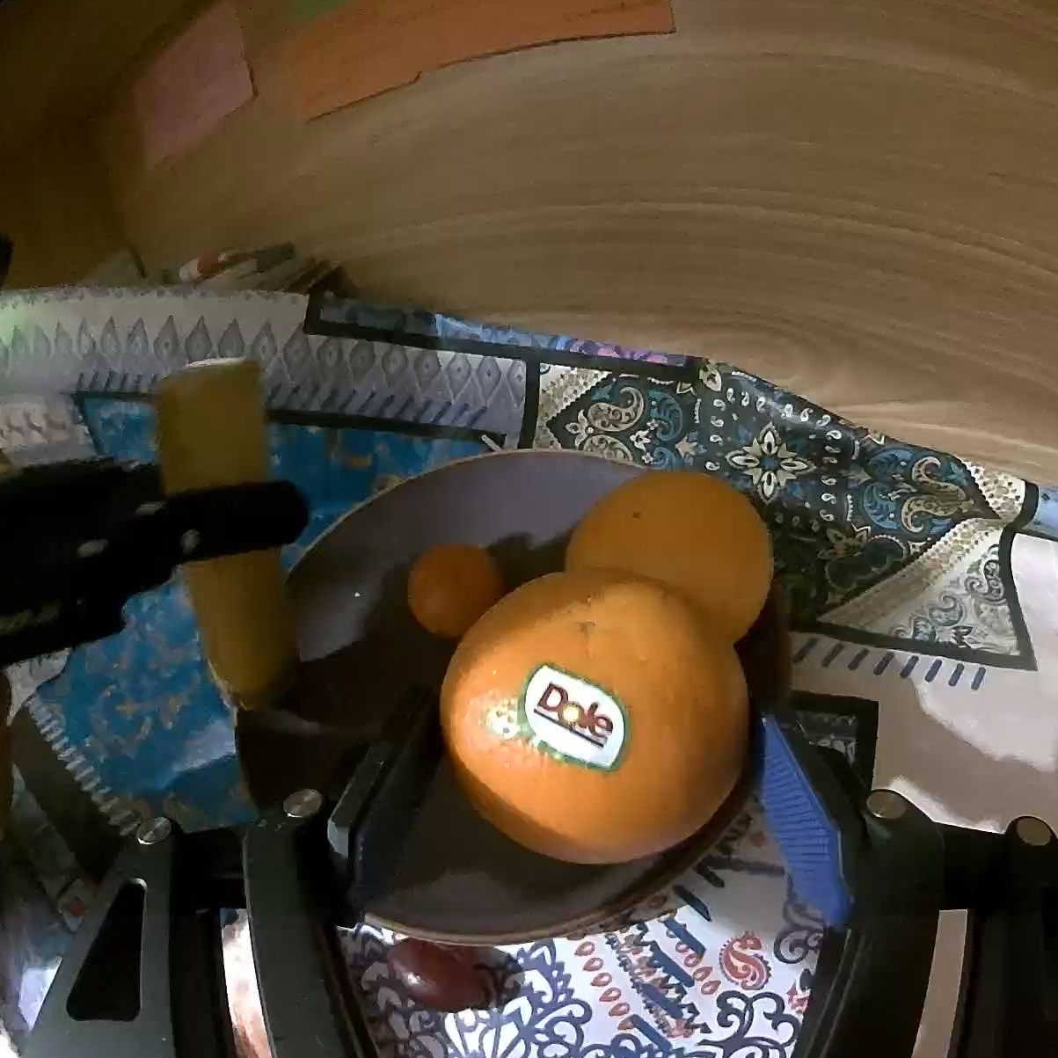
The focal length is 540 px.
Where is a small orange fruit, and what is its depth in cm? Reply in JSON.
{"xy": [456, 580], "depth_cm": 17.7}
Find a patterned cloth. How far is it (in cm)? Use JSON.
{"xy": [1008, 648], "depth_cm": 16.6}
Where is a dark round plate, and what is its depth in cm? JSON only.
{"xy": [461, 882], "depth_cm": 12.8}
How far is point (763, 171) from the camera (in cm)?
16.1
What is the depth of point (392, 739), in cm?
9.2
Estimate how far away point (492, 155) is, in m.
0.191
